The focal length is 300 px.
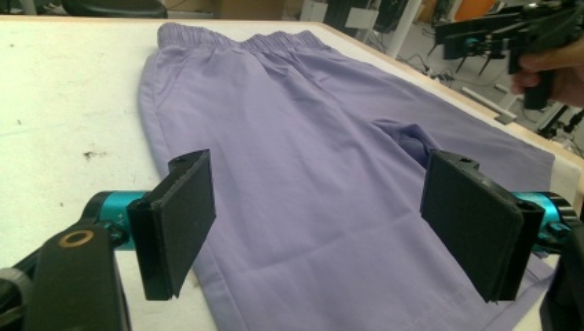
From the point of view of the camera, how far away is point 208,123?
0.259m

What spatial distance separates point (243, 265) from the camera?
0.165m

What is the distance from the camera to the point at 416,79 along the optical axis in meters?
0.521

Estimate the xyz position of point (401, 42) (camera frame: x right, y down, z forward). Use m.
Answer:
(0.805, -0.907, 2.192)

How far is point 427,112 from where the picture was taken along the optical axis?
0.403 metres

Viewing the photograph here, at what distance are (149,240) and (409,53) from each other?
3.381 metres

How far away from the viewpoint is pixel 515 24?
1.000ft

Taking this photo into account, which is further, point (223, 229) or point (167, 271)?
point (223, 229)

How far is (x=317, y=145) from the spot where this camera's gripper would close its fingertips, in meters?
0.163

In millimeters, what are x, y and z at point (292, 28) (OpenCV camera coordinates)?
(1, -259, 564)

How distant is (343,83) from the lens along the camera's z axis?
0.410 metres

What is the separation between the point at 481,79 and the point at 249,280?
3639mm

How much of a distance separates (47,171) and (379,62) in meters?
0.503

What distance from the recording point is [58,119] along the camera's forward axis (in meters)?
0.218

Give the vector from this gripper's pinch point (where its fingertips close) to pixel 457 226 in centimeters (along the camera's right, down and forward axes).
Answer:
(3.9, 1.0, -2.7)

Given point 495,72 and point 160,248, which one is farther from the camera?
point 495,72

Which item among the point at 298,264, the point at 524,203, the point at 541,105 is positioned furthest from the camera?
the point at 541,105

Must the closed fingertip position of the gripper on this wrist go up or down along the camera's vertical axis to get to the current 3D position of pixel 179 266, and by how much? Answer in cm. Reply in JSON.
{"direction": "down", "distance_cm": 1.9}

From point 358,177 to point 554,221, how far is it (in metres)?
0.181

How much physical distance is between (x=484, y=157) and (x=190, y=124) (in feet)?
1.050

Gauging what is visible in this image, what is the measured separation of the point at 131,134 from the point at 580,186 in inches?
18.86

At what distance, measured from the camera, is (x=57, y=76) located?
258 millimetres

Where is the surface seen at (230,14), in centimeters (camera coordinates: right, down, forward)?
(-49.3, -120.9, 238.9)

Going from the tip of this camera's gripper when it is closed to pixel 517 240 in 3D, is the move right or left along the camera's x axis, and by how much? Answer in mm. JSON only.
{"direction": "right", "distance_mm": 41}

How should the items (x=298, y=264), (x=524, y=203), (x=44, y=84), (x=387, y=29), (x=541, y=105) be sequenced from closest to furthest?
(x=524, y=203) → (x=298, y=264) → (x=44, y=84) → (x=541, y=105) → (x=387, y=29)

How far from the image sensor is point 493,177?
0.312 m

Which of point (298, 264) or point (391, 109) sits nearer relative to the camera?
point (298, 264)
